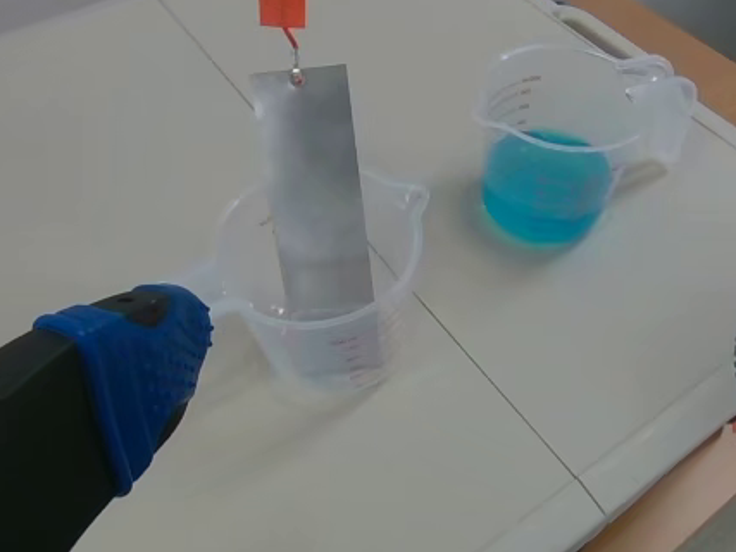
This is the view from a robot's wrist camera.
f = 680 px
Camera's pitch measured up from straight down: 38 deg
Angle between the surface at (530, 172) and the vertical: 5 deg
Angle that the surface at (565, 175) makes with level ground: 87 deg
